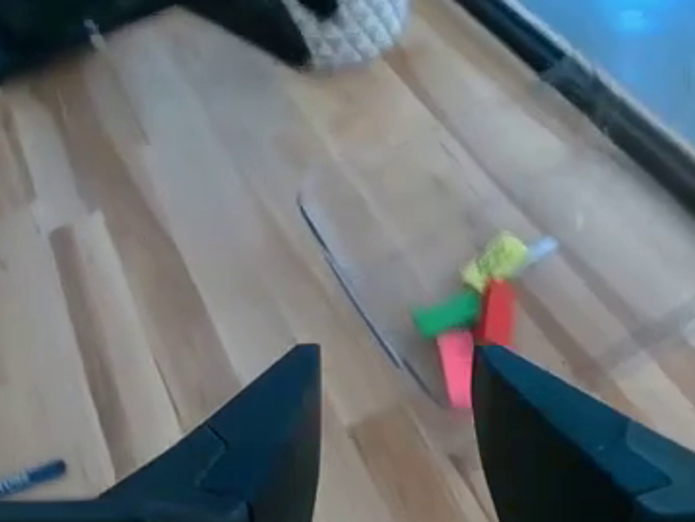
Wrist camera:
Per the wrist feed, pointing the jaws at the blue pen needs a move down.
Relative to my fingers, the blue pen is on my left.
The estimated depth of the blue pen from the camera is 376 mm.
